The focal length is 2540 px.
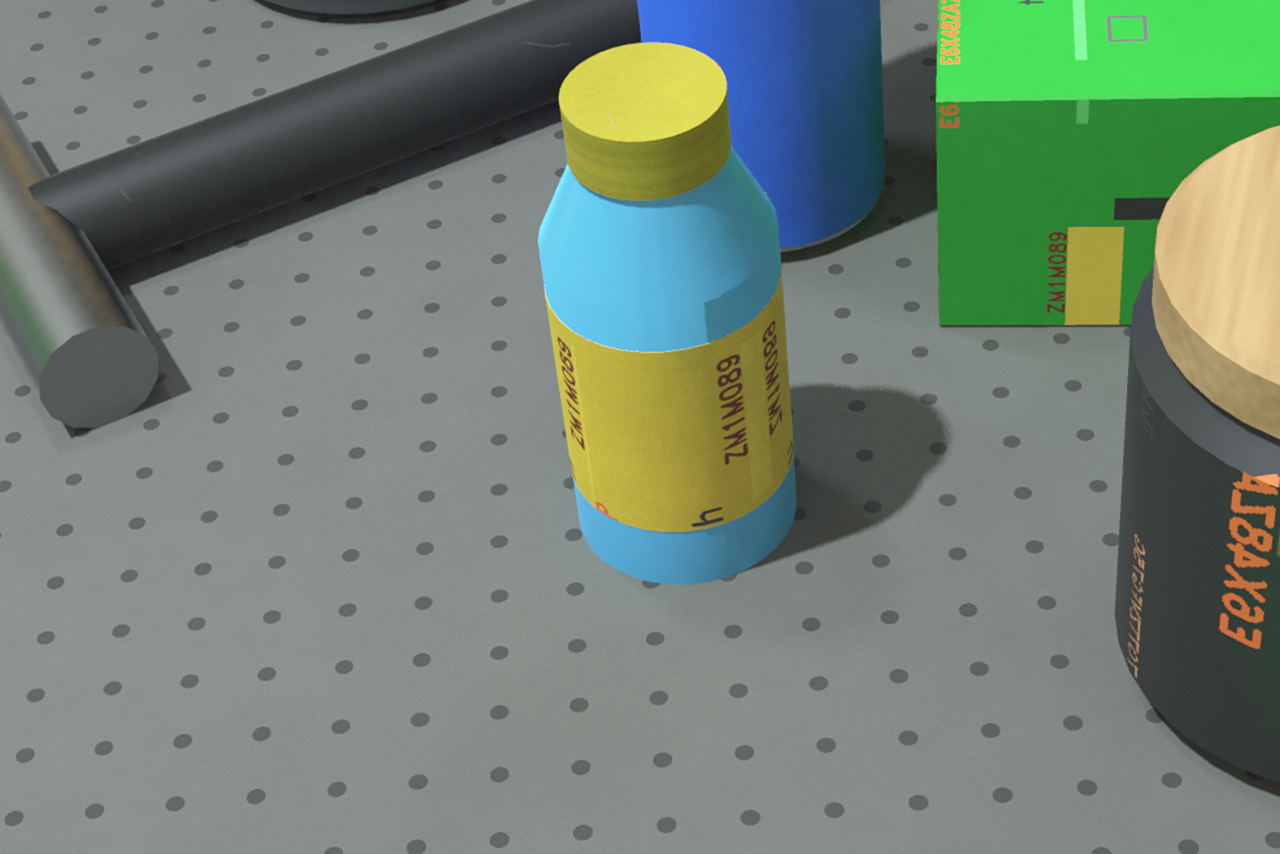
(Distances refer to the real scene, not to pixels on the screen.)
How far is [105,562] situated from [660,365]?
0.14 meters

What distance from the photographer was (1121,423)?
529 millimetres

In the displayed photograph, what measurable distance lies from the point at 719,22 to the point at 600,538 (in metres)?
0.11

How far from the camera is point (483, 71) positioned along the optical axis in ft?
1.99

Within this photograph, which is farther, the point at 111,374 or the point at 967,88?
the point at 111,374

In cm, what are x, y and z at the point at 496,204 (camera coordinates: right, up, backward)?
(-3.4, 5.3, -60.2)

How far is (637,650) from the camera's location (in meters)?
0.49

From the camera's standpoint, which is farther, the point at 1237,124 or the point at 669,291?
the point at 1237,124

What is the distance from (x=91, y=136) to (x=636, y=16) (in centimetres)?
14.1

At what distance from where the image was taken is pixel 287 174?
59.4 cm

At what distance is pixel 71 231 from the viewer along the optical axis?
0.57 metres

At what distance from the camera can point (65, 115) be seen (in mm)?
645

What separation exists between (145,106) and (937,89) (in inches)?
8.90

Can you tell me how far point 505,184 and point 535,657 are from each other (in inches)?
6.01

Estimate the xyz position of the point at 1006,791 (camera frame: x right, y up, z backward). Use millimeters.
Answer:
(67, -66, -461)

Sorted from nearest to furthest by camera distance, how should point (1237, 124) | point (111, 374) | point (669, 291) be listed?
1. point (669, 291)
2. point (1237, 124)
3. point (111, 374)

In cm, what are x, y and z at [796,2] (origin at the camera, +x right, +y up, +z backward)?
(3.3, 8.8, -52.9)

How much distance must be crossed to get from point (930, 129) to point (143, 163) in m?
0.19

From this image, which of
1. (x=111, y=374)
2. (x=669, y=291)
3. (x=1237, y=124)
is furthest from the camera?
(x=111, y=374)

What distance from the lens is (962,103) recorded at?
0.51 m

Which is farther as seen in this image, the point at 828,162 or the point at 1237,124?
the point at 828,162

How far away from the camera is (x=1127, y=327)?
21.67 inches

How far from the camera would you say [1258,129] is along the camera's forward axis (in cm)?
51.2
